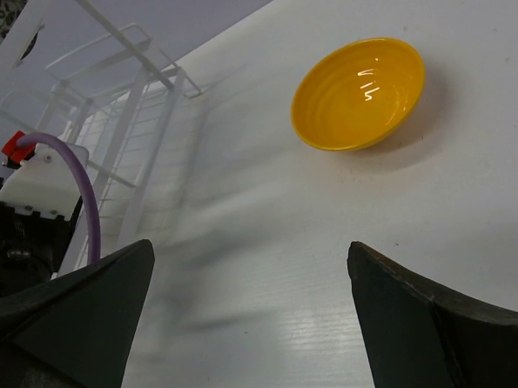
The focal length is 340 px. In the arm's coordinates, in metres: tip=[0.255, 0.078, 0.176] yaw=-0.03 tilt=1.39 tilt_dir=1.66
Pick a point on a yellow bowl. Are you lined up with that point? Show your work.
Yellow bowl: pixel (356, 96)
Spot straight below the gripper: (370, 314)
Offset right in the picture ≈ 0.022 m (measured in the arm's xy plane; from this camera angle, the point appears left of the landing spot)
Offset up in the picture ≈ 0.218 m
Picture right, in the arm's axes = (cos(yaw), sin(yaw)) = (cos(-0.03), sin(-0.03)) = (1.000, -0.030)
Picture up, in the arm's axes = (-sin(yaw), cos(yaw)) = (0.030, 1.000)
Move = offset right × picture right + offset up × picture up = 0.022 × (1.000, -0.030) + 0.218 × (0.030, 1.000) = (0.029, 0.217) m
Goal = tip + move = (0.255, 0.078) + (0.029, 0.217) = (0.284, 0.295) m
Length of the move = √(0.029² + 0.217²) = 0.219 m
Lined up (within 0.02 m)? 0.219 ≥ 0.02, so no
